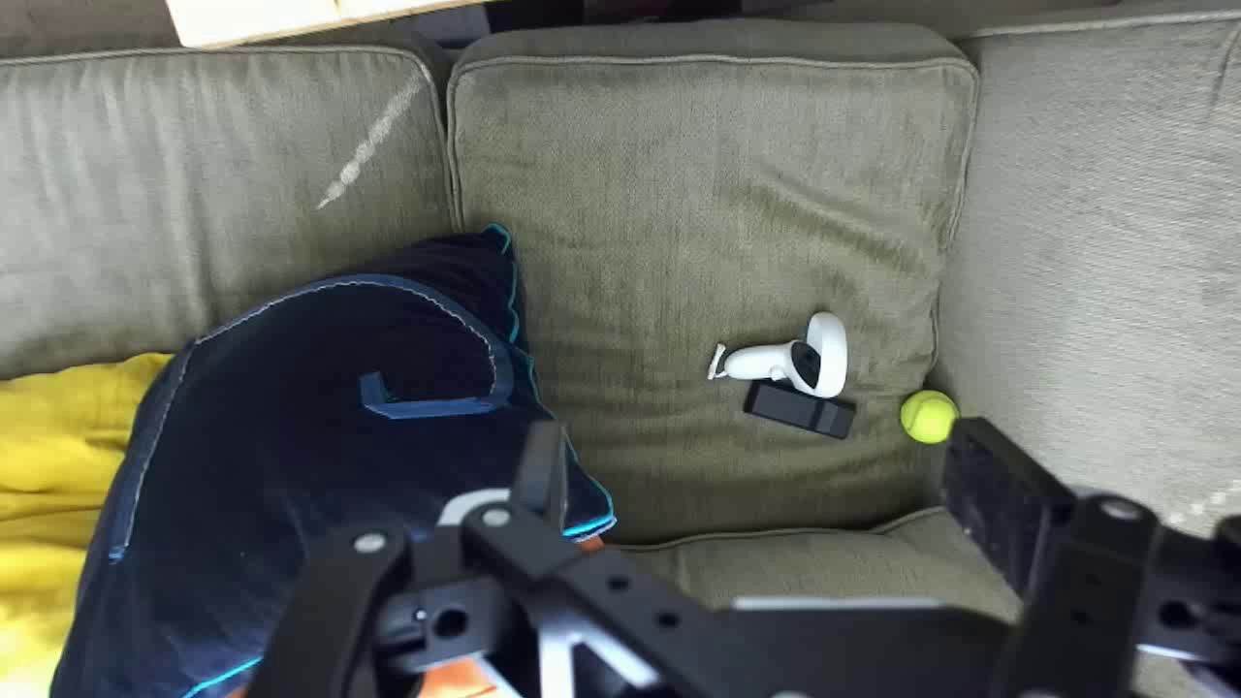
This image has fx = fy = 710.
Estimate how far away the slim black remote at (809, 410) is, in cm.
86.8
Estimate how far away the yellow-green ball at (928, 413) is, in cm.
83.9
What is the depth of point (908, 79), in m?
0.747
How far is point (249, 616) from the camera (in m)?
0.425
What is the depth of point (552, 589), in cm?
9.2
